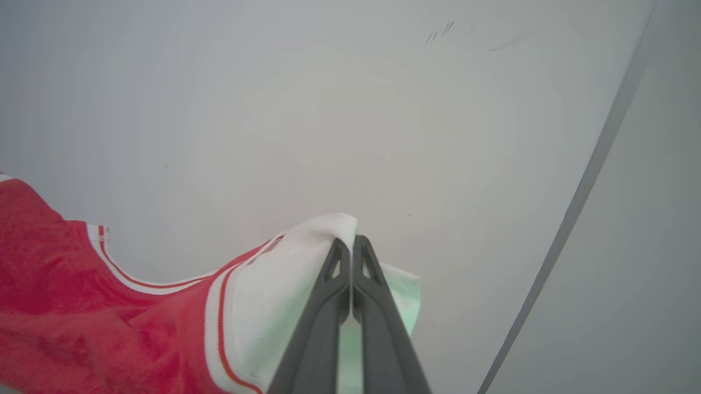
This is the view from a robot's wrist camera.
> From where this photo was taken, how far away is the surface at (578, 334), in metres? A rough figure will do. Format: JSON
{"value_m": 0.42}
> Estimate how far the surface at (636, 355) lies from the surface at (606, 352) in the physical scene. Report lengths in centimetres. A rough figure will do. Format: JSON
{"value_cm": 5}
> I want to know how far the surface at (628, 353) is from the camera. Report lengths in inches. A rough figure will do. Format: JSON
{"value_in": 16}
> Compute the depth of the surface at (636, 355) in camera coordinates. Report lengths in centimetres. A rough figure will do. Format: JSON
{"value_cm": 40}
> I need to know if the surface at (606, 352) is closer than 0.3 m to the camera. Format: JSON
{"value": false}
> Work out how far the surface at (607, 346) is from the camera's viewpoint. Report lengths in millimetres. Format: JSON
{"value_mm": 410}
